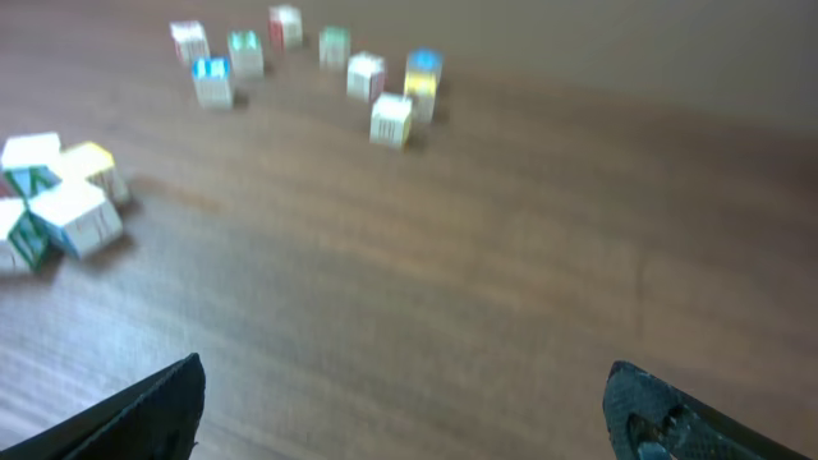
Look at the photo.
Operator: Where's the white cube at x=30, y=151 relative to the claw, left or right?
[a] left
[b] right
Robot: [a] left
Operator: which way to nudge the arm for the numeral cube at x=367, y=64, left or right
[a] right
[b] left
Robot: [b] left
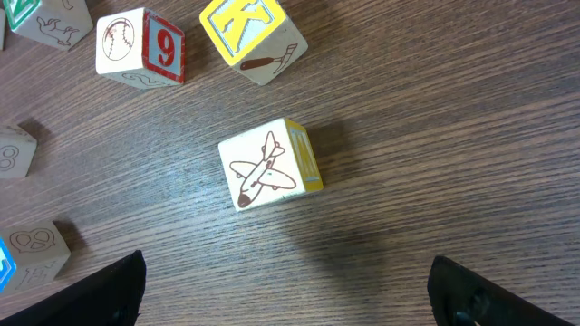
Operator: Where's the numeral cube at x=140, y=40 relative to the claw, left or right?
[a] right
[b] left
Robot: [b] left
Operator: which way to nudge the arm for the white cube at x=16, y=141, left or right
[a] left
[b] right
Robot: [a] left
